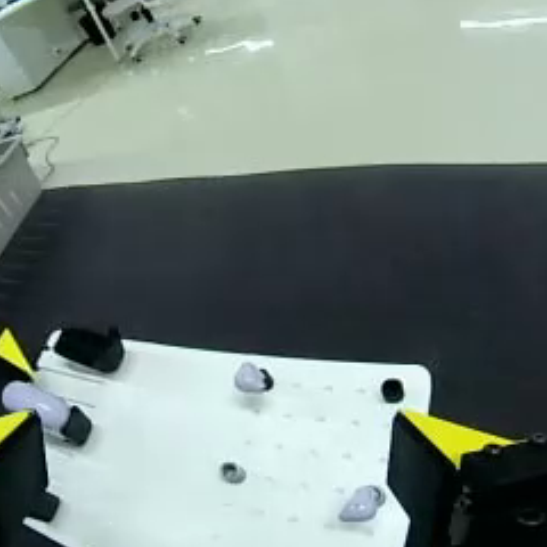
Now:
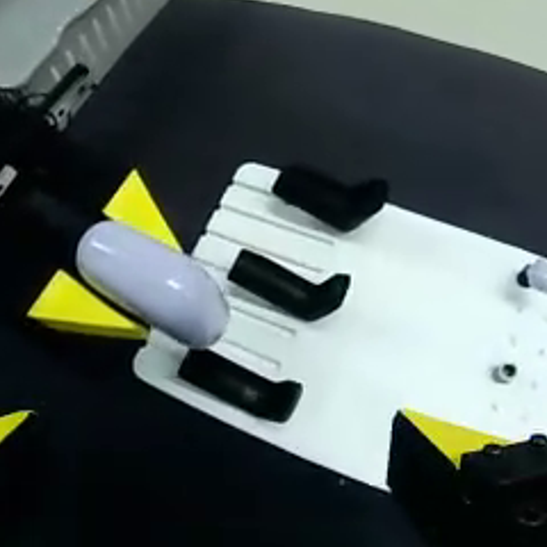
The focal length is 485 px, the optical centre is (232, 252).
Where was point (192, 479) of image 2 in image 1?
out of view
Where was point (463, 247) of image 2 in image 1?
[205, 365]
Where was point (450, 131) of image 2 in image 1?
[214, 261]
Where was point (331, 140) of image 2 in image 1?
[118, 297]
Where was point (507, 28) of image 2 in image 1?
[441, 112]
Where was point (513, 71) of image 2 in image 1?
[289, 180]
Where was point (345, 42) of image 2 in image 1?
[146, 205]
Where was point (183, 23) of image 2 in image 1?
[40, 219]
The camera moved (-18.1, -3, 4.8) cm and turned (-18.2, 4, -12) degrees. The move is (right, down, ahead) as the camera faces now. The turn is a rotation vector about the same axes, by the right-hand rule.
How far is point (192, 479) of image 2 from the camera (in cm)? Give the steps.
Same point in image 1: out of view, so can't triangulate
Depth by eye: about 23.9 cm
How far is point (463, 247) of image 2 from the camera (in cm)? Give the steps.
Same point in image 1: (205, 365)
Lens distortion: too large to triangulate
Depth by eye: about 26.4 cm
